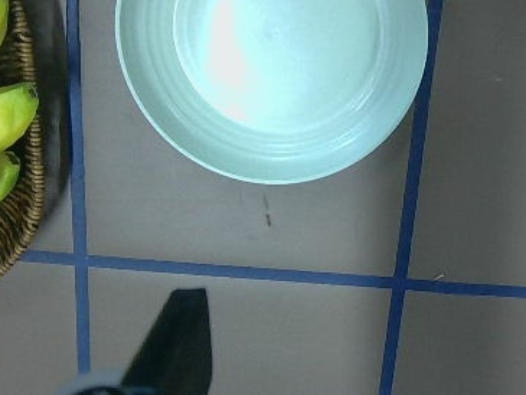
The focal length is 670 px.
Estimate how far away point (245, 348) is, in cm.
53.0
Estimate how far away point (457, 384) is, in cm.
54.2
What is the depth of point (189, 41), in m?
0.447
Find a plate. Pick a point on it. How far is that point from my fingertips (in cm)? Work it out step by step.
Where the fingertips would meet: at (410, 299), depth ≈ 15.9 cm
Plate: at (271, 12), depth ≈ 44.4 cm
Forward = object depth - fingertip depth = 44.4 - 15.9 = 28.5 cm
Right of the fingertips ≈ -7.1 cm
Down from the fingertips ≈ -12.0 cm
Distance = √(forward² + right² + down²) = √(28.5² + (-7.1)² + (-12.0)²) = 31.7 cm
